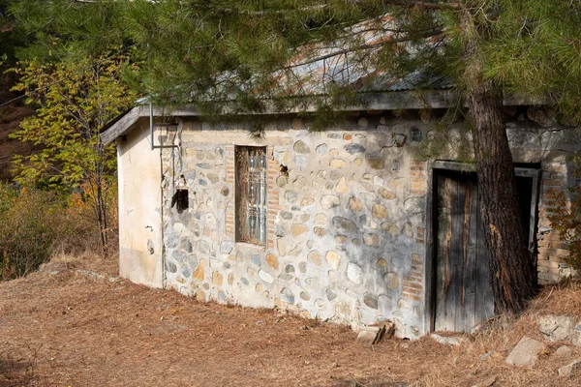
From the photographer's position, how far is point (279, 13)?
5930 millimetres

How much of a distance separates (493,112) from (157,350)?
15.6ft

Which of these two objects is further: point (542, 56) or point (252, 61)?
point (252, 61)

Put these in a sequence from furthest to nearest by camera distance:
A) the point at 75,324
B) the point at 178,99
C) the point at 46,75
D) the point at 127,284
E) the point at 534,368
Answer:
the point at 46,75
the point at 127,284
the point at 75,324
the point at 178,99
the point at 534,368

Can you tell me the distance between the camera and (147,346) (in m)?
8.52

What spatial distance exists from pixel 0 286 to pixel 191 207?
13.9 ft

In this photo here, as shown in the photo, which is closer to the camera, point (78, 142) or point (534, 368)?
point (534, 368)

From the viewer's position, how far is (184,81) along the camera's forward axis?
674 centimetres

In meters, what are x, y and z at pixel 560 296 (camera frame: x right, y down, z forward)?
(2.38, 0.91, 6.24)

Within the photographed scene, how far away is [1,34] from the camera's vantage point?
20.0 m

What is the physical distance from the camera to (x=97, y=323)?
31.8ft

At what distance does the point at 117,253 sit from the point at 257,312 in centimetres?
523

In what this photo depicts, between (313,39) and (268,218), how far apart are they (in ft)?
11.7

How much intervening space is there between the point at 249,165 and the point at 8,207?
869cm

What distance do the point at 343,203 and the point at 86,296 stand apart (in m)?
4.88

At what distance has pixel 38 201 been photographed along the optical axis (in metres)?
15.6

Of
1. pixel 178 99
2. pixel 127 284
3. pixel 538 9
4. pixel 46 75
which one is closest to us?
pixel 538 9

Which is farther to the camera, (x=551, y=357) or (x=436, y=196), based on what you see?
(x=436, y=196)

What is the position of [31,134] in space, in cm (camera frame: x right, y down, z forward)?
(-530, -120, 1444)

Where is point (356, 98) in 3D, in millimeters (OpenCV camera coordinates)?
(691, -994, 7359)

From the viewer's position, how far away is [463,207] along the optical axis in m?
7.61

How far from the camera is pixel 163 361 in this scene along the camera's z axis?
7.86 m

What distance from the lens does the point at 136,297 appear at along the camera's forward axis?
10.8 m
